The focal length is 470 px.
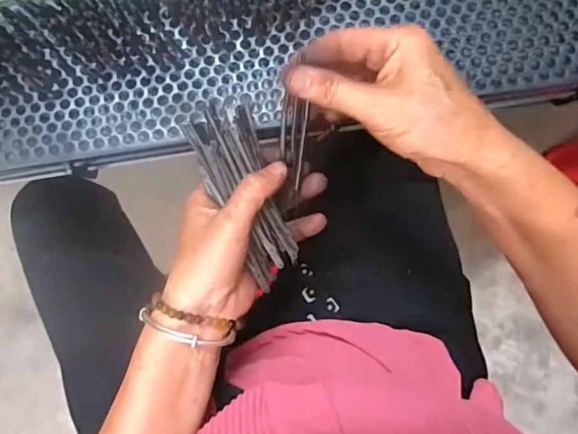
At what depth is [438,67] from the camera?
26.6 cm

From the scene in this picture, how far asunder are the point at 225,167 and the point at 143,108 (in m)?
0.091

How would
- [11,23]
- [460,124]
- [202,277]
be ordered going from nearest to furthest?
[460,124], [202,277], [11,23]

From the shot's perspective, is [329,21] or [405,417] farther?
[329,21]

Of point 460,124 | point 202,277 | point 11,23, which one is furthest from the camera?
point 11,23

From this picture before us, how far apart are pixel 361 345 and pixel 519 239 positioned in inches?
6.65

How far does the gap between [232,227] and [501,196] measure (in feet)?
0.514

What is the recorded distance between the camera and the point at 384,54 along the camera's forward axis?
275 millimetres

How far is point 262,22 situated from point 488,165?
0.195 meters

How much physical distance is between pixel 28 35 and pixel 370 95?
0.875 ft

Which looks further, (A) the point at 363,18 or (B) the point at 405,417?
(A) the point at 363,18

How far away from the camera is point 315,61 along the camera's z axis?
0.289m

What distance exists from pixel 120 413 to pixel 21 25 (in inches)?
11.42

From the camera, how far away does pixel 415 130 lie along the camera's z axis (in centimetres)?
26.6

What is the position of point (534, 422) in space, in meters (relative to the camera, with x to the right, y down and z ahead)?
(0.498, 0.410, 1.135)

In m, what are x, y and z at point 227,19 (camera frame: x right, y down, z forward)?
(-0.049, -0.156, 0.349)

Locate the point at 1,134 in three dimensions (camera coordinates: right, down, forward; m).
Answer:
(-0.228, -0.065, 0.344)

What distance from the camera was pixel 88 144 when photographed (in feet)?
1.130

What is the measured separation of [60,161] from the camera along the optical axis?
0.344 metres

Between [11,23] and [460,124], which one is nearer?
[460,124]

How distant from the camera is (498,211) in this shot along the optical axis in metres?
0.303

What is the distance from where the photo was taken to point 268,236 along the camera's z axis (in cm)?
32.8

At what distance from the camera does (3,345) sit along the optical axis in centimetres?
102.0
